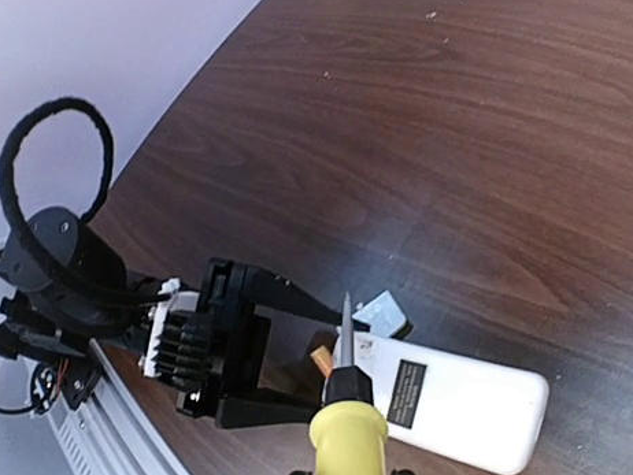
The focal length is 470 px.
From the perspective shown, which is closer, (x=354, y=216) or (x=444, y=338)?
(x=444, y=338)

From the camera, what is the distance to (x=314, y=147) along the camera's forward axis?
0.465 m

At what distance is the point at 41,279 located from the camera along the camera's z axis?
236 mm

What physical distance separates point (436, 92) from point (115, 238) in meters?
0.439

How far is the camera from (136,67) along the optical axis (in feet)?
2.185

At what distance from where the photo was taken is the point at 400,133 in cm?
41.8

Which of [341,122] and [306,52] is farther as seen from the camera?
[306,52]

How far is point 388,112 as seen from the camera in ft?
1.437

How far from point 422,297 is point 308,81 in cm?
31.2

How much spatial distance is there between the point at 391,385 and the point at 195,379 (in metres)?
0.112

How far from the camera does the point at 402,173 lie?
0.396 meters

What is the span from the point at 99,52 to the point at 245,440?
58.5 centimetres

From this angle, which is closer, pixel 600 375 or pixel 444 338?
pixel 600 375

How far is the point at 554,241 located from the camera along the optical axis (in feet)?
0.980

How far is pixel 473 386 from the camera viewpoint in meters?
0.220

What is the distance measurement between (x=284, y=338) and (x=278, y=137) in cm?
23.0

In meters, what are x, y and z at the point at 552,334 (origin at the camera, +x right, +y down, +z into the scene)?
(0.154, 0.063, 0.272)

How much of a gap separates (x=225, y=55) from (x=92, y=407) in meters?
0.528

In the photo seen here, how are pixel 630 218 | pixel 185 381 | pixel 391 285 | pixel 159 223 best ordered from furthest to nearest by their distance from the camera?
pixel 159 223 → pixel 391 285 → pixel 630 218 → pixel 185 381

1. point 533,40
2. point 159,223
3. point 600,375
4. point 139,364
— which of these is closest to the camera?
point 600,375

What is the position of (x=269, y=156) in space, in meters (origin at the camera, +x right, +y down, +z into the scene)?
(-0.051, -0.087, 0.495)

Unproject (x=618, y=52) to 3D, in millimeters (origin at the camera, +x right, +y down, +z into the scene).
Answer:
(271, -170, 336)

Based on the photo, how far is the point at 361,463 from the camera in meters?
0.087
